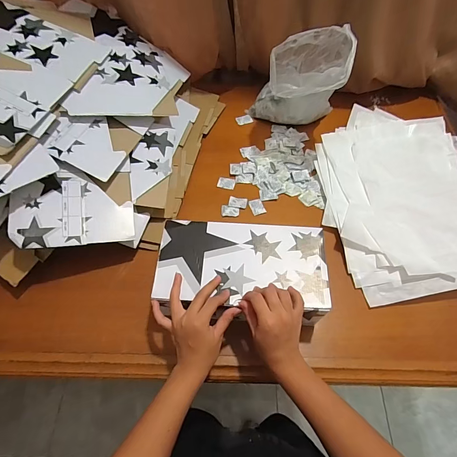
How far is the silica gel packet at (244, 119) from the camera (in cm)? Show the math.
Endpoints: (236, 122), (252, 118)
True size ~ 4.4 cm
Size in pixels = sqrt((252 - 236)**2 + (122 - 118)**2) = 16 px
Focal length ~ 310 px
Distance = focal length * true size / size in pixels = 310 * 4.4 / 16 = 85.2 cm
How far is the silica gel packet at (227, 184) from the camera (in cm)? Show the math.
Endpoints: (217, 181), (235, 185)
True size ~ 4.1 cm
Size in pixels = sqrt((235 - 217)**2 + (185 - 181)**2) = 18 px
Distance = focal length * true size / size in pixels = 310 * 4.1 / 18 = 70.6 cm
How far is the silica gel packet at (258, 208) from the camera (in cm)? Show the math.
Endpoints: (253, 199), (260, 214)
True size ~ 3.6 cm
Size in pixels = sqrt((260 - 253)**2 + (214 - 199)**2) = 17 px
Distance = focal length * true size / size in pixels = 310 * 3.6 / 17 = 65.6 cm
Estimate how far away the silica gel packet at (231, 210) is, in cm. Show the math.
Endpoints: (221, 210), (239, 211)
True size ~ 4.0 cm
Size in pixels = sqrt((239 - 221)**2 + (211 - 210)**2) = 18 px
Distance = focal length * true size / size in pixels = 310 * 4.0 / 18 = 68.9 cm
